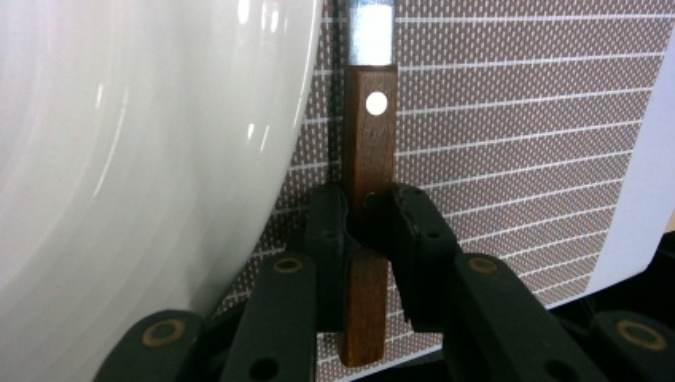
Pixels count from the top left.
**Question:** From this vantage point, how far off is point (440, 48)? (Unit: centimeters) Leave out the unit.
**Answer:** 10.1

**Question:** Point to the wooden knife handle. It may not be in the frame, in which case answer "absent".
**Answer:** (366, 215)

